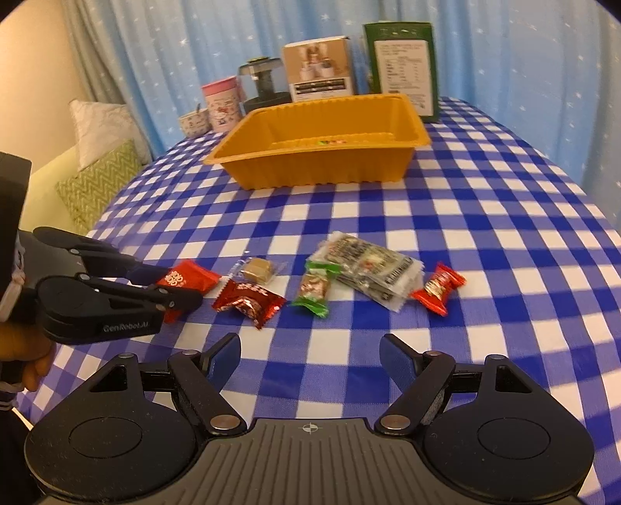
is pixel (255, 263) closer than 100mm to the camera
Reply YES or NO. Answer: NO.
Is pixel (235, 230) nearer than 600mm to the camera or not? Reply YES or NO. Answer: YES.
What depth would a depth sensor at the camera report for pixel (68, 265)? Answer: 146mm.
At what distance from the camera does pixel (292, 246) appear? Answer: 278mm.
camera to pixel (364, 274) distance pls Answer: 207mm.
